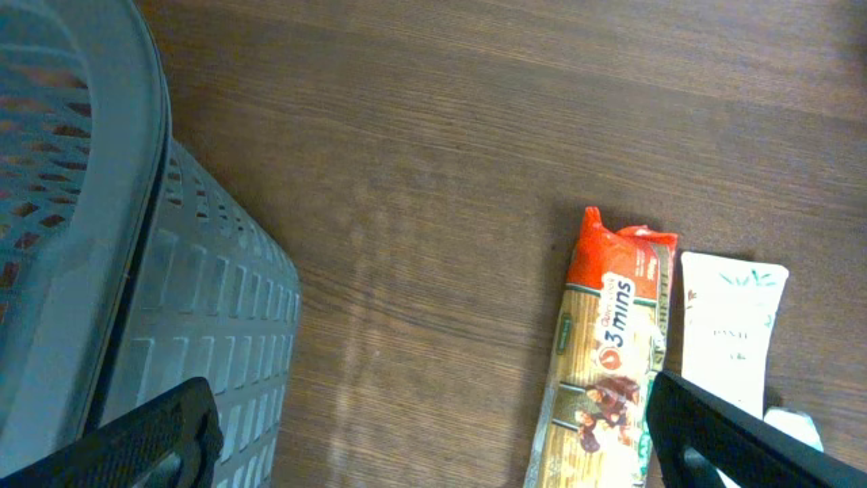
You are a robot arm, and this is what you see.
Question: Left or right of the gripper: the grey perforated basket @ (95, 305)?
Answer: left

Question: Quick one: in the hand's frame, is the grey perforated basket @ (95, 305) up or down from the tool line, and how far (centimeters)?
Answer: 2.3 cm up

